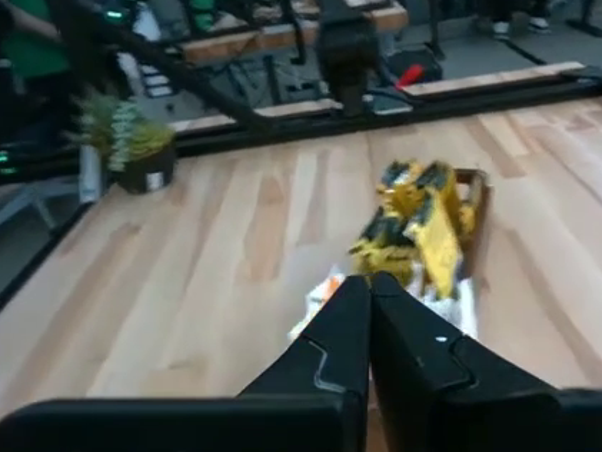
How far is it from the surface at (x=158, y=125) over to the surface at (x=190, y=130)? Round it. Estimated: 15 cm.
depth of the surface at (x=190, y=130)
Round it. Maybe 78 cm.
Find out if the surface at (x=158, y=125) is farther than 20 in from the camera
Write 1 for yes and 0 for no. 1
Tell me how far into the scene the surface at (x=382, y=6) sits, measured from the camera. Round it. Approximately 165 cm.
